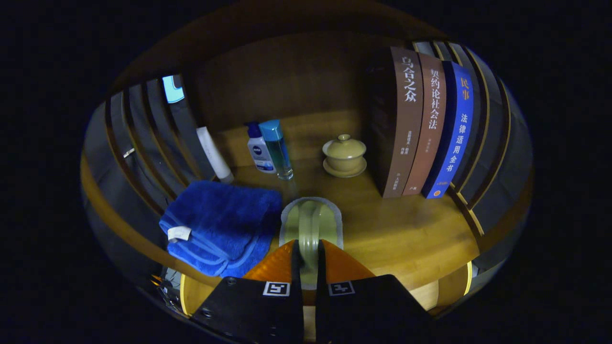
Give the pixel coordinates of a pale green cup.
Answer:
[311,224]

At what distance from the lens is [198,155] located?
298 mm

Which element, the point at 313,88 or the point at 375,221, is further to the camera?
the point at 313,88

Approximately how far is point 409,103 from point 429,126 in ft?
0.149

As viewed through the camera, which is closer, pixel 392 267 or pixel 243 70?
pixel 392 267

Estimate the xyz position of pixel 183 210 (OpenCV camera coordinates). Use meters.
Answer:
(-0.200, 0.058, 0.183)

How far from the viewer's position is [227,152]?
372 millimetres

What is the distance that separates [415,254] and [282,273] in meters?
0.180

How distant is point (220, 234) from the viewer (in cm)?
15.5

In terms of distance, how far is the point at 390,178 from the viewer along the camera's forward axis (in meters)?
0.211

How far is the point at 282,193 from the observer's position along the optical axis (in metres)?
0.290

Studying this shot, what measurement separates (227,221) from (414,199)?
0.947 ft

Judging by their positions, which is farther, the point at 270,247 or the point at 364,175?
the point at 364,175

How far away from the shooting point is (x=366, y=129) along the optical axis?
0.308 meters

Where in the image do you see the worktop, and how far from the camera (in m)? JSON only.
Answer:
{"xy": [406, 229], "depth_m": 0.184}

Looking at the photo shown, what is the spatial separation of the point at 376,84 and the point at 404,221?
24.2cm

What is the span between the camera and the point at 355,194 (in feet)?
0.850

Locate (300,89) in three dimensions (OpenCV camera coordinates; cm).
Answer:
(-1.7, -20.4, 26.3)

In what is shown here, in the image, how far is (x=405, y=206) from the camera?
8.50 inches
